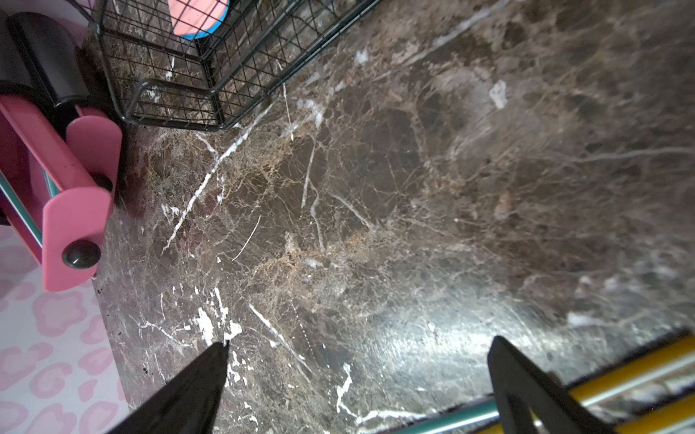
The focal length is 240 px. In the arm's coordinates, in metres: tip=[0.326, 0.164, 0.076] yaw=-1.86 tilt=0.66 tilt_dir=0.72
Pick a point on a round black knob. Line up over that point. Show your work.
Round black knob: pixel (80, 254)
Where the gripper would land: (412, 294)
Error right in the picture ~ -0.367 m
Error up in the picture ~ -0.015 m (as if seen from straight overhead; perspective puts the point's pixel above the landing spot)
Picture right, in the arm's axes = (cos(yaw), sin(yaw)) = (cos(-1.86), sin(-1.86)) = (-0.285, -0.958)
Picture up, in the arm's axes = (-sin(yaw), cos(yaw)) = (0.958, -0.285)
Move = error right * picture right + error up * picture up = -0.367 * (-0.285, -0.958) + (-0.015) * (0.958, -0.285) = (0.090, 0.356) m
New position = tip + move = (0.326, 0.164) + (0.090, 0.356) = (0.416, 0.520) m
Length of the move = sqrt(0.090**2 + 0.356**2) = 0.367 m
Already lined up (within 0.02 m)? 0.367 >= 0.02, so no
